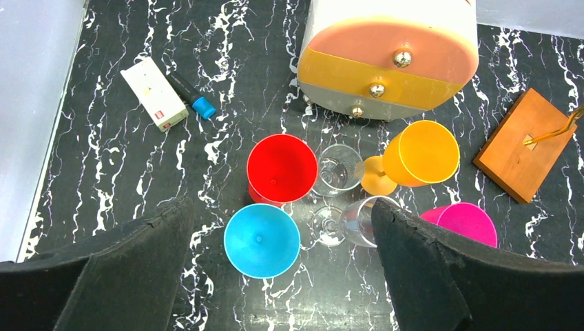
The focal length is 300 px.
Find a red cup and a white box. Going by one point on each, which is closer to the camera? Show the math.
Red cup: pixel (282, 165), depth: about 42.2 cm
White box: pixel (161, 101), depth: about 48.3 cm
Depths: 42.2 < 48.3
Answer: red cup
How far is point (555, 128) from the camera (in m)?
0.584
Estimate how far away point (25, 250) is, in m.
0.446
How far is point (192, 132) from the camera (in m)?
0.515
